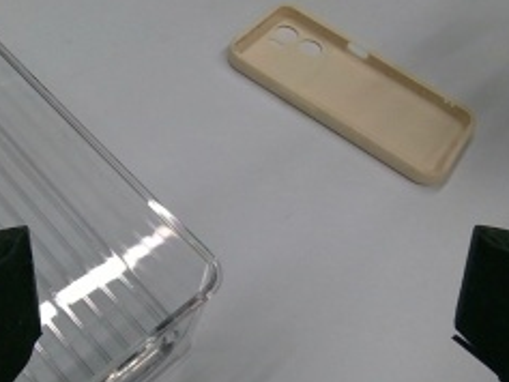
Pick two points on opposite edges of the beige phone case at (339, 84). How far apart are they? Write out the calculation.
Real size ≈ 17.0 cm
Endpoints: (250, 31), (458, 156)
Size in the image = sqrt((458 - 250)^2 + (156 - 31)^2) = 243 px
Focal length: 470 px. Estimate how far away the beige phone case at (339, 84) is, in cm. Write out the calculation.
Distance = focal length * real size / size in the image = 470 * 17.0 / 243 = 32.9 cm
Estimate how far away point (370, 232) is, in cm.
27.1
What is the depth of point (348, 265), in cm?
25.7
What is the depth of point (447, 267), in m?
0.267
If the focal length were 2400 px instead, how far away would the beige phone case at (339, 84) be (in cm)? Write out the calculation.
Distance = focal length * real size / size in the image = 2400 * 17.0 / 243 = 167.9 cm
